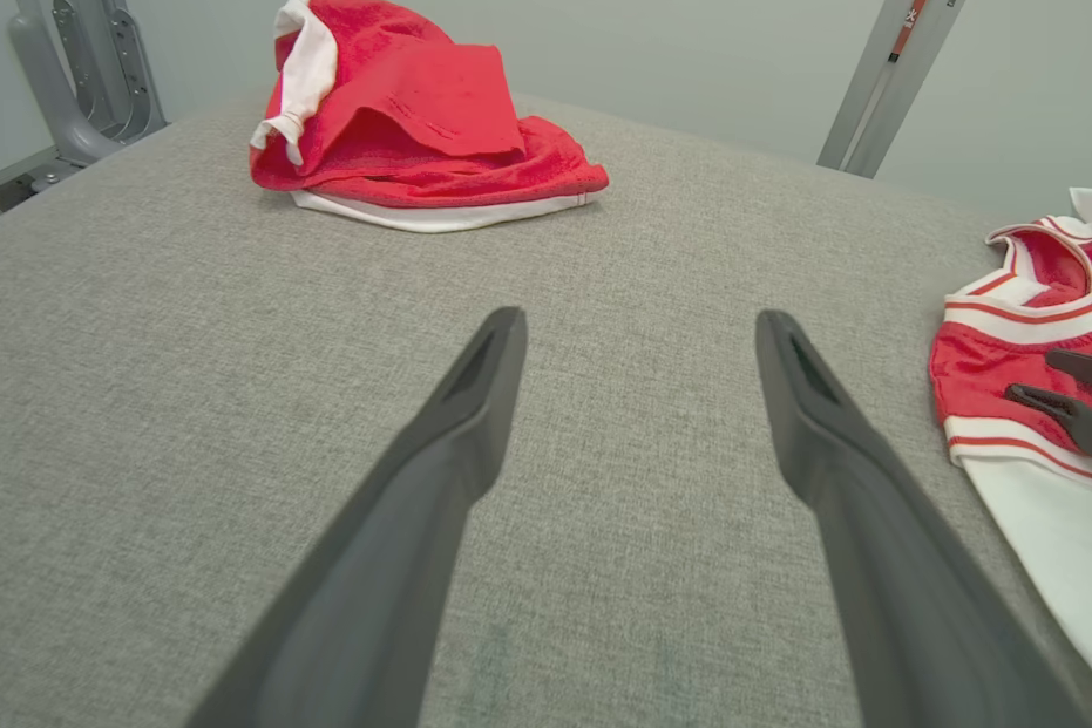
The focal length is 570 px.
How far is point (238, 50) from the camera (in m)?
0.777
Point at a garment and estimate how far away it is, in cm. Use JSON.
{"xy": [391, 131], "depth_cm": 28.0}
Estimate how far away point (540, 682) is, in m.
0.154
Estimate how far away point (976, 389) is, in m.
0.248
